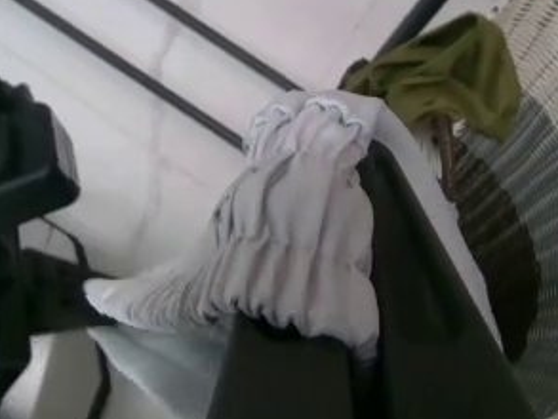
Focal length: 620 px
The z-distance from the camera to the point at (364, 27) is 45.8 in.
In this photo, of the point at (520, 31) and the point at (166, 195), the more distant one is the point at (166, 195).
The depth of the point at (101, 206) is 36.7 in.
